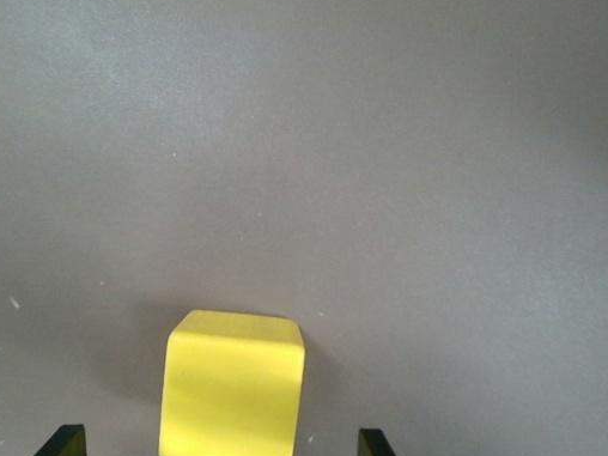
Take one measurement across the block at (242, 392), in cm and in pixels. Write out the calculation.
Actual size ≈ 4.8 cm
Edges: (163, 383), (300, 399)
Size in pixels = sqrt((300 - 163)^2 + (399 - 383)^2) = 138 px
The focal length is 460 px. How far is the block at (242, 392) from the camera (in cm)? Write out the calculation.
Distance = focal length * actual size / size in pixels = 460 * 4.8 / 138 = 16.0 cm
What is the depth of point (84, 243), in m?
0.208
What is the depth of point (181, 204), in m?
0.205
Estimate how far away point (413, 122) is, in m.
0.199
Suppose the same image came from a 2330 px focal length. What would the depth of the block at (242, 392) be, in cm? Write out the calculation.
Distance = focal length * actual size / size in pixels = 2330 * 4.8 / 138 = 81.0 cm
